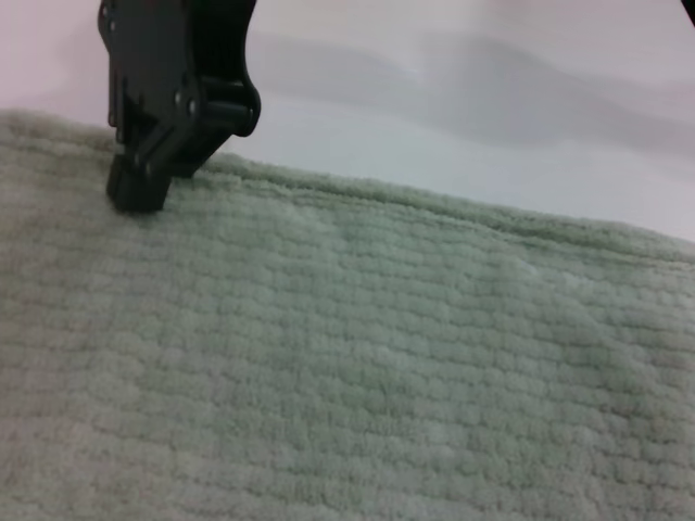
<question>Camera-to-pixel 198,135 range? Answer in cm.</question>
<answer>Approx. 24.5 centimeters</answer>
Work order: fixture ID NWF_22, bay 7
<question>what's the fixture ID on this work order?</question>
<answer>The fixture ID is NWF_22.</answer>
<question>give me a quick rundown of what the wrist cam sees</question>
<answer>A soft grey-green cloth with a bumpy, ribbed texture fills most of the lower frame, with its hemmed edge running across the view. Behind it is a white surface with some soft shadows. A black gripper finger comes in from the upper left and reaches the cloth's edge.</answer>
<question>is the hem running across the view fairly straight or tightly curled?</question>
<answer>It's fairly straight, sloping down gently from left to right.</answer>
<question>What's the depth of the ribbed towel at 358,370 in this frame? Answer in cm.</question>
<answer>Approx. 24.3 centimeters</answer>
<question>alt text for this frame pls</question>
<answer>A black gripper finger at the edge of a textured grey-green cloth on a white surface.</answer>
